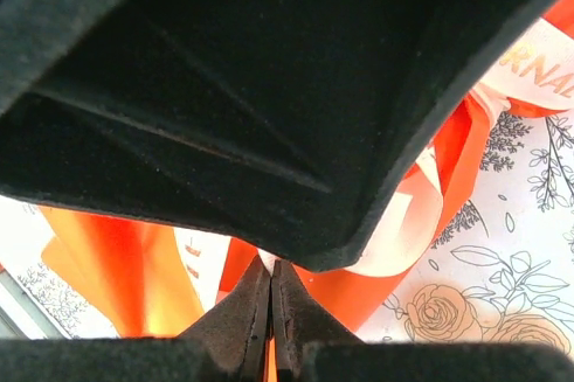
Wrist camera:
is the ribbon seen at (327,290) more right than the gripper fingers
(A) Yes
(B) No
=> A
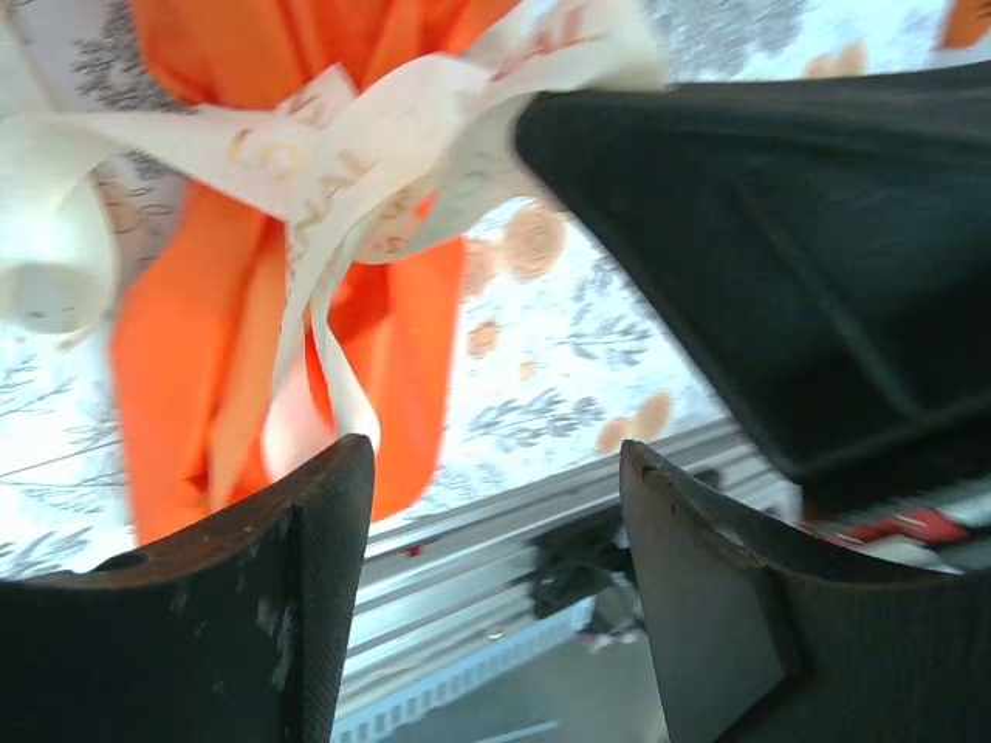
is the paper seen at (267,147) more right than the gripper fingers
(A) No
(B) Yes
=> A
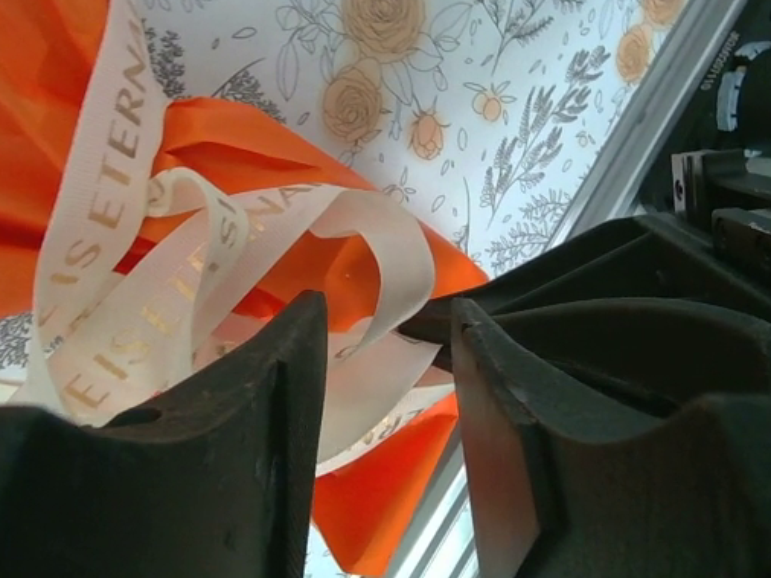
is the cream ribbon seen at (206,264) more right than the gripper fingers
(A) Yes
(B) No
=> B
